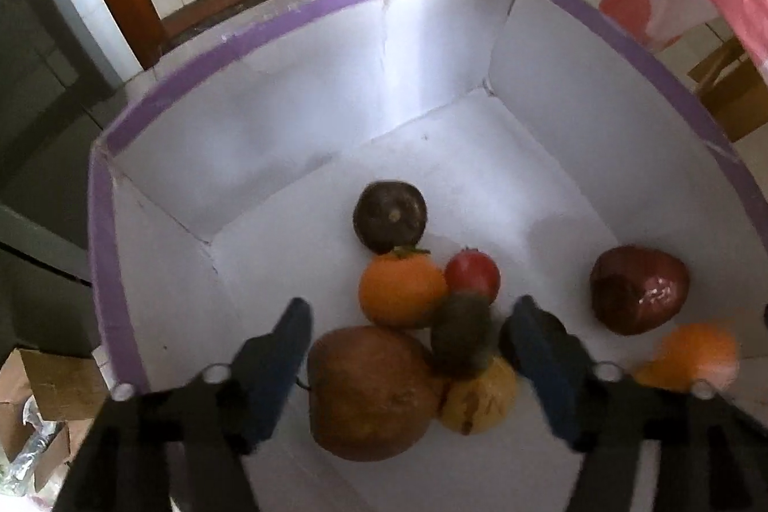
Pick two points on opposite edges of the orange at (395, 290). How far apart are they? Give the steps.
Physical size ≈ 4.3 cm
Edge pixels: (358, 290), (448, 290)
Size in the image = 448 - 358 = 90 px
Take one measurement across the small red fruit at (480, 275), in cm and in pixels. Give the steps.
Physical size ≈ 3.0 cm
Edge pixels: (446, 265), (501, 282)
Size in the image = sqrt((501 - 446)^2 + (282 - 265)^2) = 58 px
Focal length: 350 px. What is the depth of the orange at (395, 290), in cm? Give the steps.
Distance = focal length * physical size / size in the image = 350 * 4.3 / 90 = 16.7 cm
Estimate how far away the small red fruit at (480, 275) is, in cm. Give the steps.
Distance = focal length * physical size / size in the image = 350 * 3.0 / 58 = 18.1 cm
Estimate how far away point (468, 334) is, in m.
0.139
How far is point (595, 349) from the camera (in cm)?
18.5
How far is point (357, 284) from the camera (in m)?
0.192
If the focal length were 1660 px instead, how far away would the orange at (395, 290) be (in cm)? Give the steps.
Distance = focal length * physical size / size in the image = 1660 * 4.3 / 90 = 79.3 cm
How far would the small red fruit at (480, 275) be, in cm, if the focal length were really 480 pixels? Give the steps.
Distance = focal length * physical size / size in the image = 480 * 3.0 / 58 = 24.8 cm
